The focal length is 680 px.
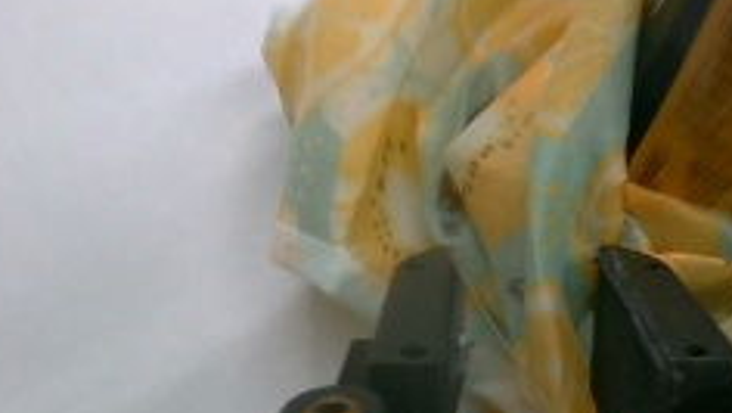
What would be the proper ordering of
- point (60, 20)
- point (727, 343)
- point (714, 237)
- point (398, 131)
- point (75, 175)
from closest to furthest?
point (727, 343)
point (714, 237)
point (398, 131)
point (75, 175)
point (60, 20)

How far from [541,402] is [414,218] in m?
0.040

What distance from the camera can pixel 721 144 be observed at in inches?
4.31

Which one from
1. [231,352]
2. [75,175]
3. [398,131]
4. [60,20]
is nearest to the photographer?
[398,131]

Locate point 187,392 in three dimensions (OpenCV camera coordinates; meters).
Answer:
(-0.035, 0.037, 0.138)

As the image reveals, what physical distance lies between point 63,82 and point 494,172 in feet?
0.476

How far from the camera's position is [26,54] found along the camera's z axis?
20.4cm

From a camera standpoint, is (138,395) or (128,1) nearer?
(138,395)

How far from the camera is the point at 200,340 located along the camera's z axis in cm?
14.7

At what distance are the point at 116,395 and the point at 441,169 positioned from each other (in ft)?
0.257

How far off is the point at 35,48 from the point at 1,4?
24 mm

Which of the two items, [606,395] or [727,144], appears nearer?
[606,395]

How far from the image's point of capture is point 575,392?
93 millimetres

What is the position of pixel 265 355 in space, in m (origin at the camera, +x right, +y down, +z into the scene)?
(-0.021, 0.032, 0.145)

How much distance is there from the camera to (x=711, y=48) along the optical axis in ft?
0.333

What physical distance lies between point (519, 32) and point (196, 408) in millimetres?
98

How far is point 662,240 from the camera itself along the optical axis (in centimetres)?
10.6

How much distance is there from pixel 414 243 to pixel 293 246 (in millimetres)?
21

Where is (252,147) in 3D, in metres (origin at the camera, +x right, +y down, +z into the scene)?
(-0.029, -0.015, 0.187)

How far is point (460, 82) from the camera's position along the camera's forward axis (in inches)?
5.28

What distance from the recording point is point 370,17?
0.447 feet

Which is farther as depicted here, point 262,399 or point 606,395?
point 262,399

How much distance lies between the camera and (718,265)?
0.311 ft
